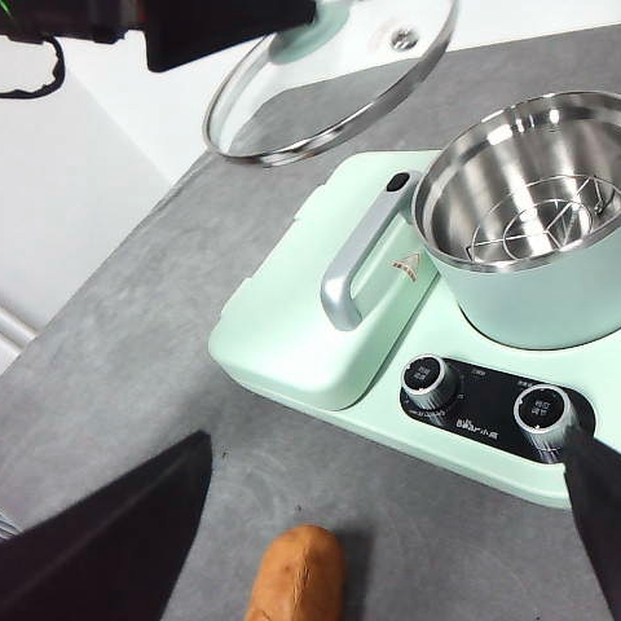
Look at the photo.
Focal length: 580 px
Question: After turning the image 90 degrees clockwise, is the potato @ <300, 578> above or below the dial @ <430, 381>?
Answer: above

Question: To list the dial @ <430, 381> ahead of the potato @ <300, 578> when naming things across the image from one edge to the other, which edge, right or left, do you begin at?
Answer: right

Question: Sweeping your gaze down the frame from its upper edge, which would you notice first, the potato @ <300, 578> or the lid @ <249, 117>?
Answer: the lid

